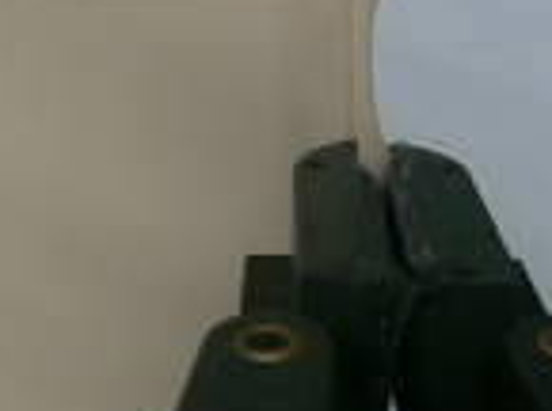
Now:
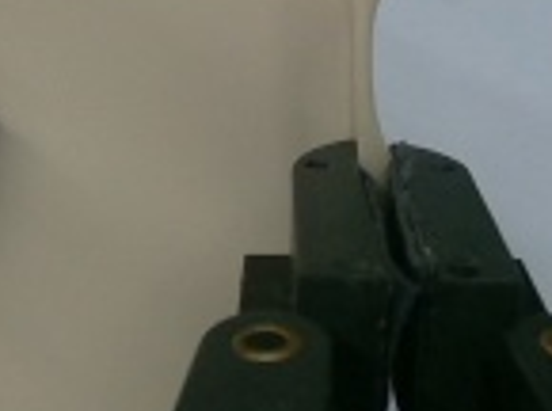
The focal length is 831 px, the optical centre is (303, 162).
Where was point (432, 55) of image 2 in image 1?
hidden
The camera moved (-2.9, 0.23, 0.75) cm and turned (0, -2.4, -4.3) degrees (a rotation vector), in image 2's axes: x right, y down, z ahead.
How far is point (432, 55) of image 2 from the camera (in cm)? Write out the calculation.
In image 1: hidden, so can't triangulate
Depth by eye ≈ 26.0 cm
